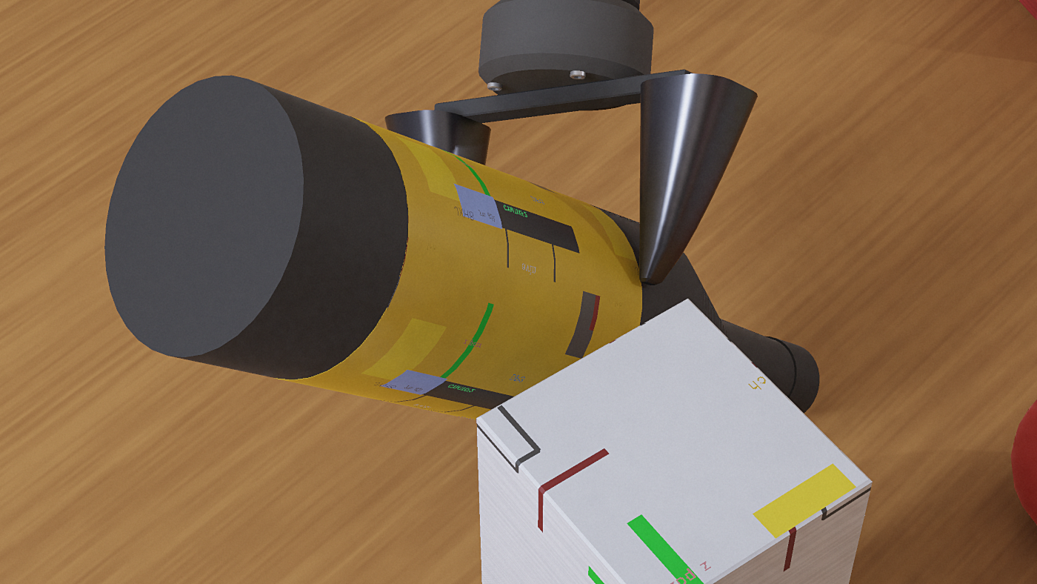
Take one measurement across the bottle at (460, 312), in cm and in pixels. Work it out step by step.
True span ≈ 7.4 cm
Edge pixels: (439, 412), (491, 168)
Span in the image = √((491 - 439)² + (412 - 168)²) = 249 px
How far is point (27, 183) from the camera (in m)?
0.846
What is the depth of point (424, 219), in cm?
53.0
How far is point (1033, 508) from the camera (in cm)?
70.1
